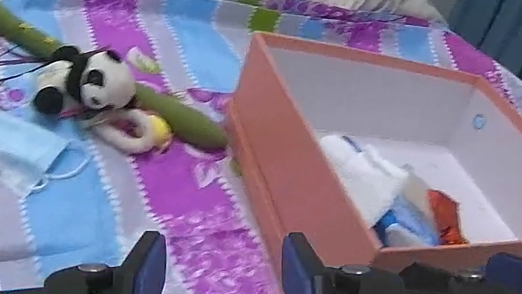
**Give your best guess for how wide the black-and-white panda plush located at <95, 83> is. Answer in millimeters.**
Somewhere near 65 millimeters.

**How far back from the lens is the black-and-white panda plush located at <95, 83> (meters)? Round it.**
It's 0.48 meters away.

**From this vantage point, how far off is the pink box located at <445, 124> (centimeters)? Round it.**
Close to 67 centimeters.

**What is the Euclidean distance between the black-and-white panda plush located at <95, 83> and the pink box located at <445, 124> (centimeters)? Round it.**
I'd say 47 centimeters.

